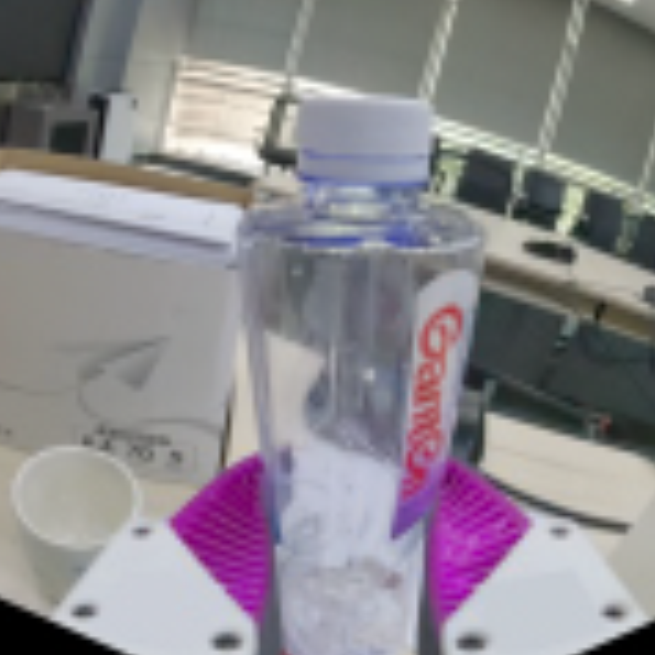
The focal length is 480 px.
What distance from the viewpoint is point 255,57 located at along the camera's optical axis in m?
4.304

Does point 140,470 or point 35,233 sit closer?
point 35,233

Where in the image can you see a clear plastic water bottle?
[360,399]

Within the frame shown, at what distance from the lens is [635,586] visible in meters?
0.335

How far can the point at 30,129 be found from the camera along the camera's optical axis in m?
2.897

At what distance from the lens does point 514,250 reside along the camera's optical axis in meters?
1.616

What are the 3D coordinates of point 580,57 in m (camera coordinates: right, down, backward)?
(2.628, -2.737, -3.901)

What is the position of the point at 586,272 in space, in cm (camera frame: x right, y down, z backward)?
(97.5, -18.7, -162.5)

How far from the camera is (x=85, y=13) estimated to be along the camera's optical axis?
313.0 cm

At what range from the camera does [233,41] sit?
4.248m

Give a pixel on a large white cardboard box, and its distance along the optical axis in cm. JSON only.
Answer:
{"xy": [68, 294], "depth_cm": 29.1}

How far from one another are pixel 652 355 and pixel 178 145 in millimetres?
4766

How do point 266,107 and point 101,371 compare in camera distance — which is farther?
point 266,107

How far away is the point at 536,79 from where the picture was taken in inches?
160.39

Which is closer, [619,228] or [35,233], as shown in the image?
[35,233]

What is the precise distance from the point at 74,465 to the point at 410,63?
4843mm

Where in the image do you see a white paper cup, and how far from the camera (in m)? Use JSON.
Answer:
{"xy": [79, 503], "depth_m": 0.280}

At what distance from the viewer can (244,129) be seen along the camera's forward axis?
4630 millimetres

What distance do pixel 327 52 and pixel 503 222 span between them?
3204 millimetres

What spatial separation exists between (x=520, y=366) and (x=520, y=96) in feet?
11.521
